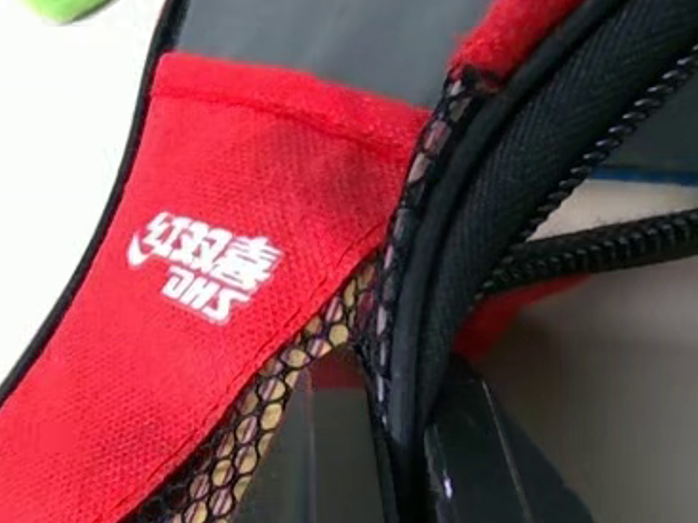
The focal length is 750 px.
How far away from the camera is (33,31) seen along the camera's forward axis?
0.232m

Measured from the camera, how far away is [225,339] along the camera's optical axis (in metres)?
0.117

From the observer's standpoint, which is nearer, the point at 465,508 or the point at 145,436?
the point at 465,508

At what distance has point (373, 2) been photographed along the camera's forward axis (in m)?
0.138

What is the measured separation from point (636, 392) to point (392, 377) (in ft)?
0.149

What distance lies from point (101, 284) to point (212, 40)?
55 millimetres

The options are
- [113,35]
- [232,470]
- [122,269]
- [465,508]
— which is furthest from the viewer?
[113,35]

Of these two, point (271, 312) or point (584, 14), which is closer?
point (584, 14)

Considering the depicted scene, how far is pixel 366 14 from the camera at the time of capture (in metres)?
0.138

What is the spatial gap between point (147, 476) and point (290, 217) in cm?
4.6

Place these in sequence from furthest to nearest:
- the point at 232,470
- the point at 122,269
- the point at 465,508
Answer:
the point at 122,269
the point at 232,470
the point at 465,508

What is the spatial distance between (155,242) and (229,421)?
41mm

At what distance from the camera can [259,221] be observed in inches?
4.82

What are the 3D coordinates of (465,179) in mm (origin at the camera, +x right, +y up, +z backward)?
(11, 8, -75)

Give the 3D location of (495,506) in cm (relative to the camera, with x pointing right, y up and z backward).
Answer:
(1.3, -2.2, -6.5)

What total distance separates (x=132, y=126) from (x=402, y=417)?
0.110 metres

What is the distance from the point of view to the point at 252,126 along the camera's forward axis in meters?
0.133

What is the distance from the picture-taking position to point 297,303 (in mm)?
112

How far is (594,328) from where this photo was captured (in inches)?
4.33

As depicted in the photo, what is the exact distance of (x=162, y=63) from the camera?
15.5cm

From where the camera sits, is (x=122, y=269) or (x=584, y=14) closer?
(x=584, y=14)

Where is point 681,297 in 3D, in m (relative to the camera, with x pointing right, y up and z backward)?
(0.046, -0.005, -0.105)

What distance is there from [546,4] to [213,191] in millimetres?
73
